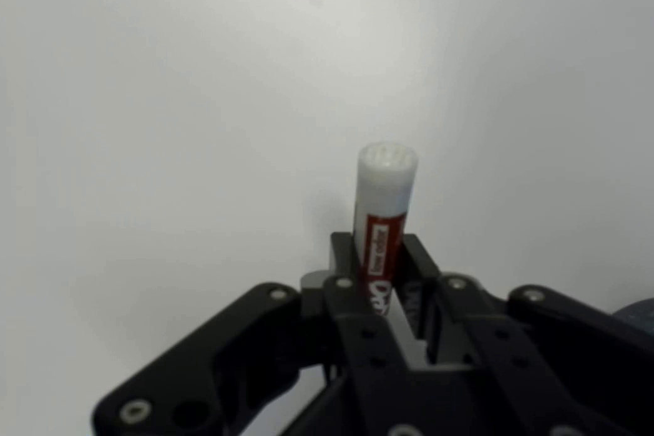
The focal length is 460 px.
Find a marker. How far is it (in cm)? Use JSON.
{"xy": [387, 159], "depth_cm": 14.3}
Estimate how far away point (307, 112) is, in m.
0.222
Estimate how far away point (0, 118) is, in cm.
23.1
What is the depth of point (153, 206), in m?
0.228
